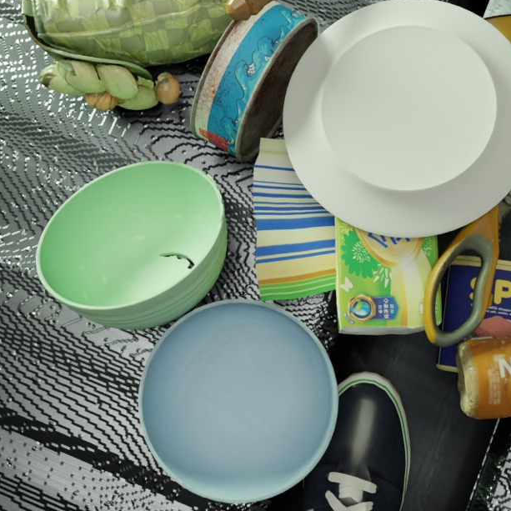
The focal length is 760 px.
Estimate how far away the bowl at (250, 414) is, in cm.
60.8
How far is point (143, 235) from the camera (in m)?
0.577
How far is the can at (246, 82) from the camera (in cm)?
62.5
